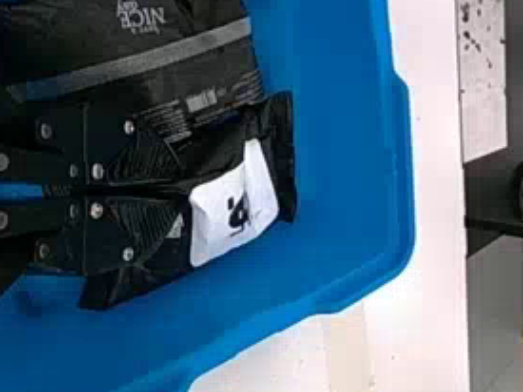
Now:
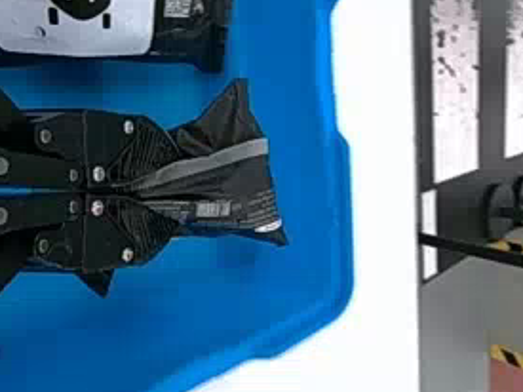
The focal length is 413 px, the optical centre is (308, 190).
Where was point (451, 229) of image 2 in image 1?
[481, 208]
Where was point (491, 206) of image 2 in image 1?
[522, 185]
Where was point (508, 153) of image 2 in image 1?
out of view
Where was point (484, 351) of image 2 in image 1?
[518, 334]
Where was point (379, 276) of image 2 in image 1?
[428, 240]
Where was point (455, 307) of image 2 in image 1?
[487, 289]
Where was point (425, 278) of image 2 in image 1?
hidden
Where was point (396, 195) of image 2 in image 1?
[443, 154]
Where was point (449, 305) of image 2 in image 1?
[481, 287]
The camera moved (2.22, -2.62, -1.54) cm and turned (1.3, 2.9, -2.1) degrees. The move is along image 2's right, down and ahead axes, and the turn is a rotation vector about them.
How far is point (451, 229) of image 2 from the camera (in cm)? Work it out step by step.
Same point in image 1: (481, 208)
Lens distortion: small
With the camera's turn undone = (481, 208) rotated by (-1.3, -2.9, 2.1) degrees = (456, 223)
Shift in y = 223 − 229 = -6 px, too small to triangulate
Estimated depth ≈ 201.5 cm
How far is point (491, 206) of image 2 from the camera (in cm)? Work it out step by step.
Same point in image 1: (522, 185)
Lens distortion: small
With the camera's turn undone = (522, 185) rotated by (-1.3, -2.9, 2.1) degrees = (496, 202)
Shift in x = 496 − 491 = 5 px, too small to triangulate
Estimated depth ≈ 221.0 cm
